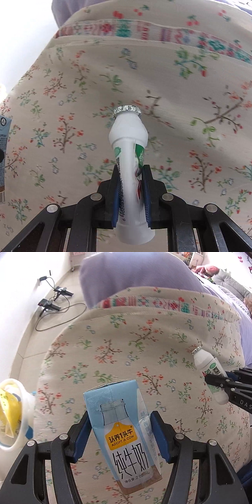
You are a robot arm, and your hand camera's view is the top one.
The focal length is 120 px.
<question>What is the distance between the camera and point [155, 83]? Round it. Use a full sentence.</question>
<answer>The camera depth at point [155, 83] is 0.17 meters.</answer>
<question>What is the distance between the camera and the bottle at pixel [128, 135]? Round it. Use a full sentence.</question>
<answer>The camera depth at the bottle at pixel [128, 135] is 0.10 meters.</answer>
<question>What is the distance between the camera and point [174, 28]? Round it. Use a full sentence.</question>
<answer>The camera depth at point [174, 28] is 0.11 meters.</answer>
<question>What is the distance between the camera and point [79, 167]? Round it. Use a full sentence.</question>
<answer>The camera depth at point [79, 167] is 0.18 meters.</answer>
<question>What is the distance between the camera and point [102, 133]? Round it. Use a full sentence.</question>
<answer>The camera depth at point [102, 133] is 0.20 meters.</answer>
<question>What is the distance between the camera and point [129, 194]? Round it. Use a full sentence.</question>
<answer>The camera depth at point [129, 194] is 0.08 meters.</answer>
